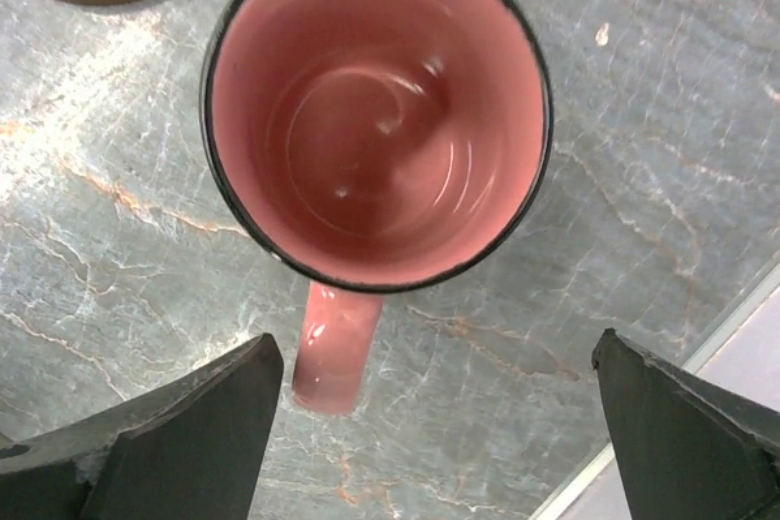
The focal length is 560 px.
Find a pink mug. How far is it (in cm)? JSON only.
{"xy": [379, 117], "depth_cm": 24.7}
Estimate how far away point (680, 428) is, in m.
0.10
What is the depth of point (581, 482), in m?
0.30
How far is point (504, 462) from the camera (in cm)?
29.4
